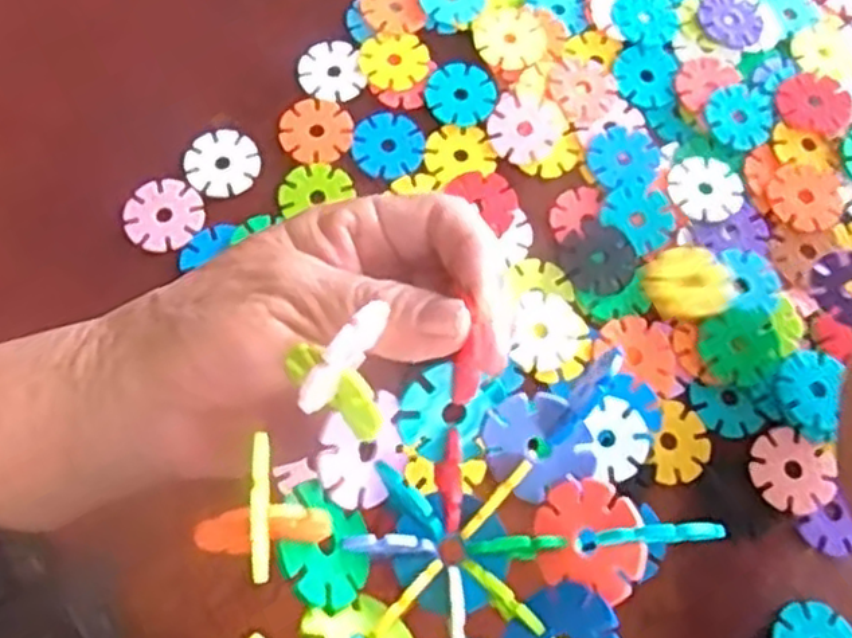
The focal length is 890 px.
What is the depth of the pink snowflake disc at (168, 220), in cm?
37.1
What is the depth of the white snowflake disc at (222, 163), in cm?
38.0
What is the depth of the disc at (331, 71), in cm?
40.6
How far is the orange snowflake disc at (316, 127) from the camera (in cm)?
39.2
